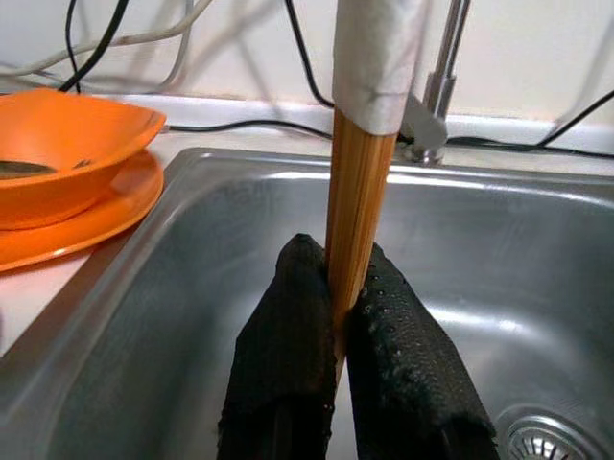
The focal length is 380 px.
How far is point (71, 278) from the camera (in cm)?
23.6
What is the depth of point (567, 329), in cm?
42.8
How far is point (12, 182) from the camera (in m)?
0.203
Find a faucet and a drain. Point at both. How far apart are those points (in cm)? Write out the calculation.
Faucet: at (439, 83), depth ~ 38.1 cm
Drain: at (540, 436), depth ~ 37.5 cm
Offset across the image ~ 36.3 cm
Depth offset = 38.1 - 37.5 = 0.6 cm
Straight-line distance = sqrt(offset across the image**2 + depth offset**2) = sqrt(36.3**2 + 0.6**2) = 36.3 cm
